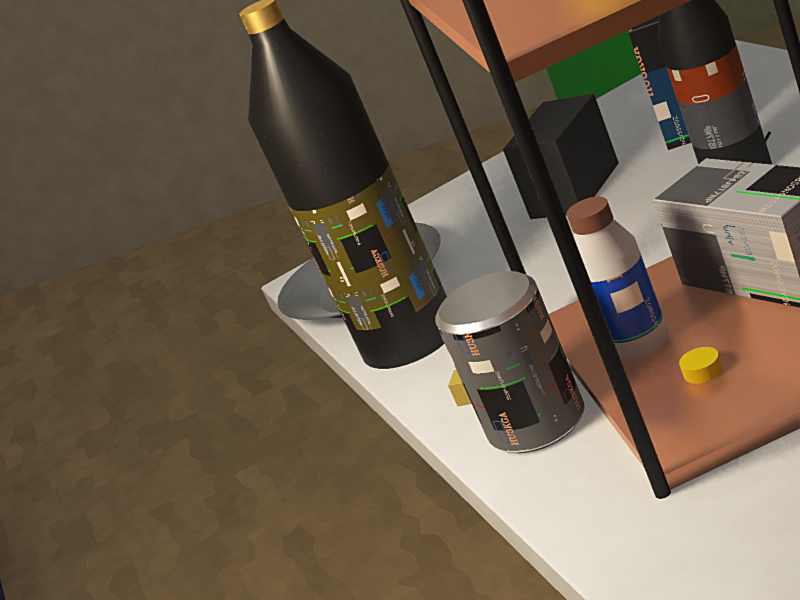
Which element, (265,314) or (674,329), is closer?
(674,329)

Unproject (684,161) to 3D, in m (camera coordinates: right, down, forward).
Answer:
(0.262, -0.128, 1.271)

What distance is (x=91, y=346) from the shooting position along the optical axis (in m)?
3.717

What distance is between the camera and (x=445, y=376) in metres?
1.103

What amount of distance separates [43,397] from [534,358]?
281.1 cm

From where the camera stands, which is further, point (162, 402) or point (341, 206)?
point (162, 402)

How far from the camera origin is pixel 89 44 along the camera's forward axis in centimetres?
395.5

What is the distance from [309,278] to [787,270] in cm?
52.7

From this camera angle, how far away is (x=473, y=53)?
80.4 centimetres

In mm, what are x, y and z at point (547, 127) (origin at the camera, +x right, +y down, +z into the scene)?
(135, -158, 1263)

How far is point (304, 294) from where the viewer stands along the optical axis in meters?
1.321

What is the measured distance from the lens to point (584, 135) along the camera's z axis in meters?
1.272

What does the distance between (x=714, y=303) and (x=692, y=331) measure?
0.036 m

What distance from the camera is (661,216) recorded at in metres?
1.026

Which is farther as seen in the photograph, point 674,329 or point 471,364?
point 674,329

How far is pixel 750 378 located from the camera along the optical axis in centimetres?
91.6

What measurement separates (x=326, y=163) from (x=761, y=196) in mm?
327
